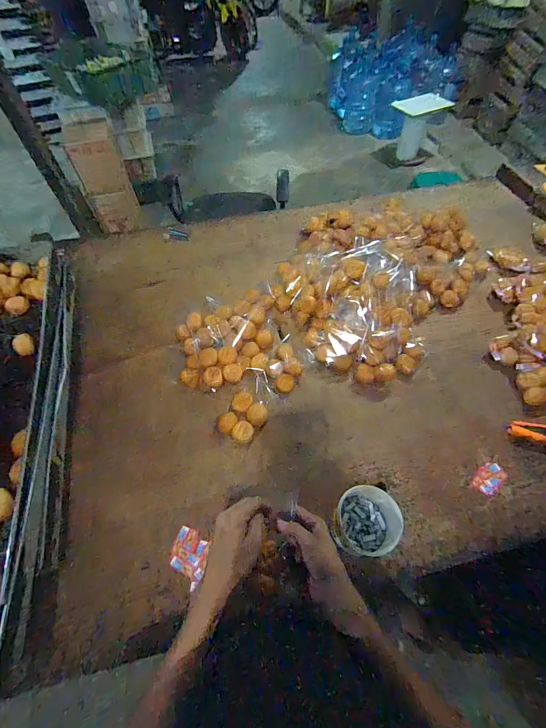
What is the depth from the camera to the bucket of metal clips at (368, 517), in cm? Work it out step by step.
Edge pixels: (368, 485), (368, 557)
Actual size across the line of sight ≈ 13.8 cm
Size in the image = 557 - 485 = 72 px
Focal length ≈ 330 px
Distance = focal length × actual size / size in the image = 330 × 13.8 / 72 = 63.2 cm
